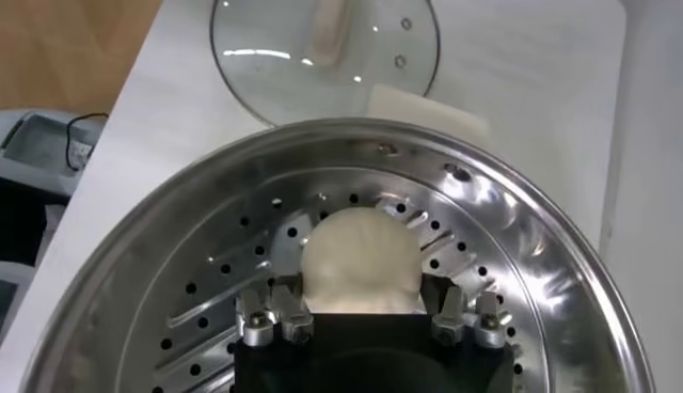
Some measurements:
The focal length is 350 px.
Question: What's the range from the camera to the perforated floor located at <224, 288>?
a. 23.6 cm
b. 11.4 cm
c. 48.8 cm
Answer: a

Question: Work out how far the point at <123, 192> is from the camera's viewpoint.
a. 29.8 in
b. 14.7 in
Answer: b

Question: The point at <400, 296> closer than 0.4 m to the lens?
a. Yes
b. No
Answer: a

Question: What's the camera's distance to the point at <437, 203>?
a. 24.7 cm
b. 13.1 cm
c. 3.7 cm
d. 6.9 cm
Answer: a

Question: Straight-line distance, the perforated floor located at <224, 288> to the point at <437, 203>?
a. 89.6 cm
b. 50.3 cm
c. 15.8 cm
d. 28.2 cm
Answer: c

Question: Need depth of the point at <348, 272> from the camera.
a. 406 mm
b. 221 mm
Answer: b

